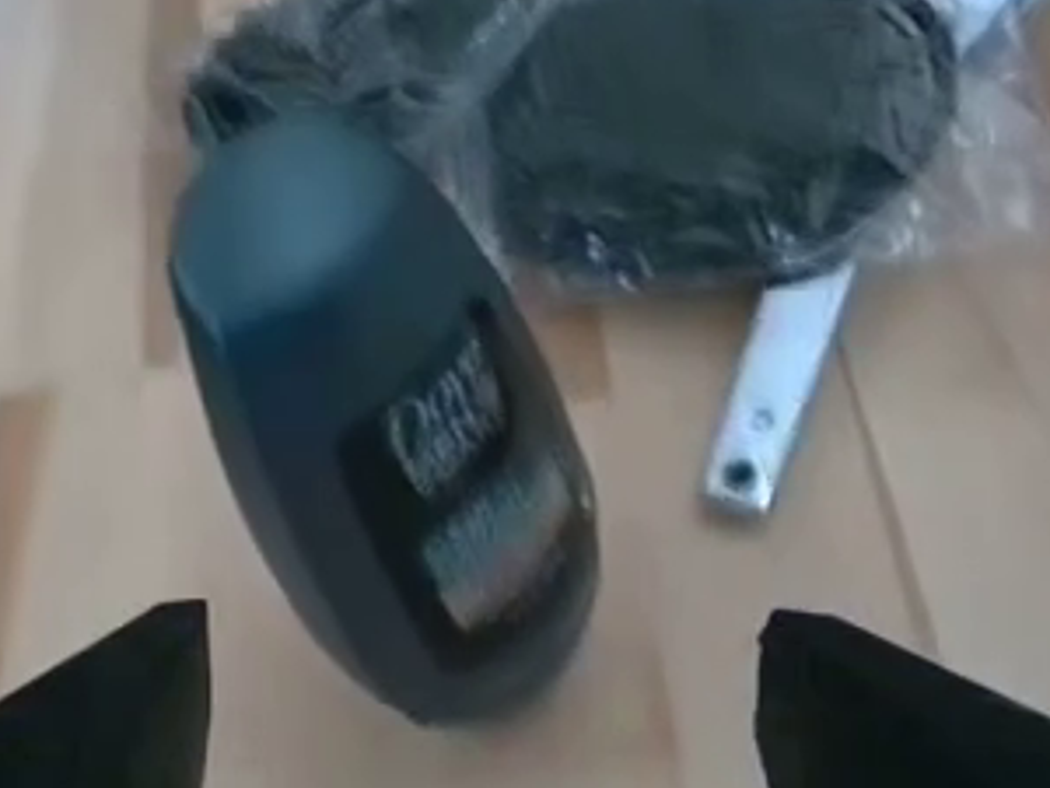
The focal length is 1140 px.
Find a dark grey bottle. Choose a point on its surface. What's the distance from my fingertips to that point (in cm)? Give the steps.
Where the fingertips would meet: at (489, 643), depth ≈ 10.9 cm
Dark grey bottle: at (400, 457), depth ≈ 12.5 cm
Forward = object depth - fingertip depth = 12.5 - 10.9 = 1.6 cm
Right of the fingertips ≈ -0.8 cm
Down from the fingertips ≈ -1.8 cm
Straight-line distance = √(forward² + right² + down²) = √(1.6² + (-0.8)² + (-1.8)²) = 2.5 cm
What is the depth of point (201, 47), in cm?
30.0
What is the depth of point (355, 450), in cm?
12.3
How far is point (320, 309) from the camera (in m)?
0.11
